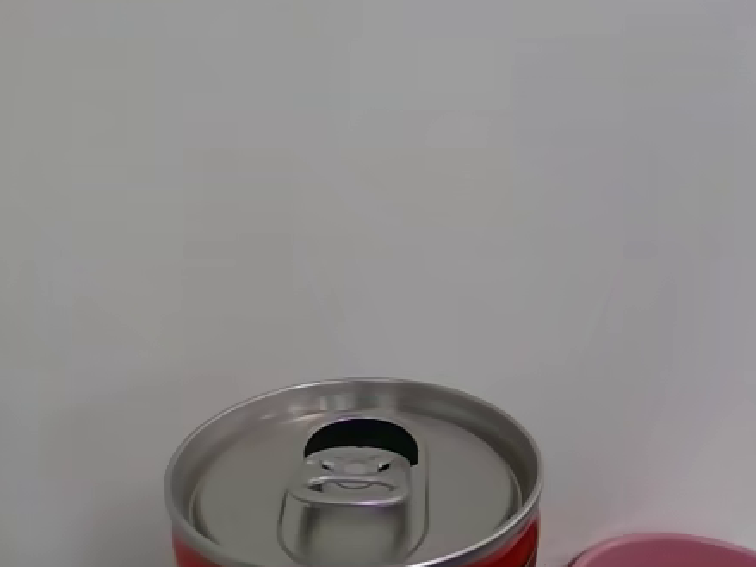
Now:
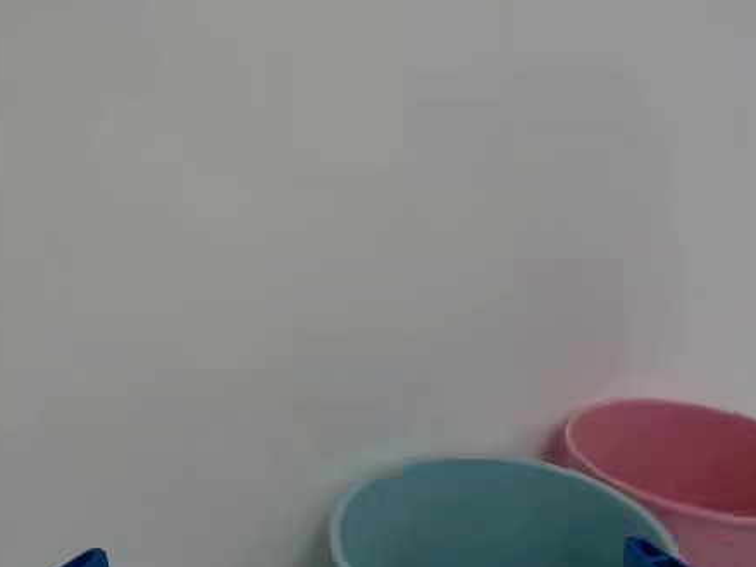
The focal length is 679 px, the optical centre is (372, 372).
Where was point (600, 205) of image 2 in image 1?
[644, 310]
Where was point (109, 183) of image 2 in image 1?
out of view
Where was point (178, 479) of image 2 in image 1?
out of view
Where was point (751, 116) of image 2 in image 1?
out of view
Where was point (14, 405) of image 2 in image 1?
out of view
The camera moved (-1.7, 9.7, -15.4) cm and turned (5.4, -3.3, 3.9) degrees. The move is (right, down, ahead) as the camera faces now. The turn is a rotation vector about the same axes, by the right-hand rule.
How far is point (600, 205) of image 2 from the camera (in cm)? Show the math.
Match in image 1: (644, 310)
Lens distortion: small
Without the rotation = (644, 310) rotated by (-5.4, 3.3, -3.9) degrees = (686, 353)
Parallax in y = 353 - 205 = 148 px
Pixels from centre = 353 - 372 = -19 px
Depth = (focal length * move down - pixels from centre * move ahead) / parallax = (679 * 9.7 - (-19) * (-15.4)) / 148 = (6586.3 - 292.6) / 148 = 6293.7 / 148 = 42.5 cm
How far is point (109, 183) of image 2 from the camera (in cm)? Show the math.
Match in image 1: out of view, so can't triangulate
Depth by eye ≈ 26.6 cm
